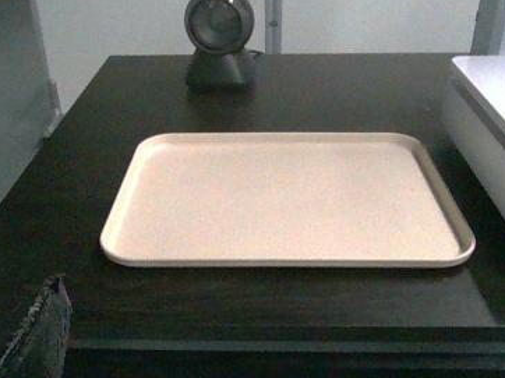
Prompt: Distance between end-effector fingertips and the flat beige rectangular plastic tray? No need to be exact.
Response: approx. 17 inches

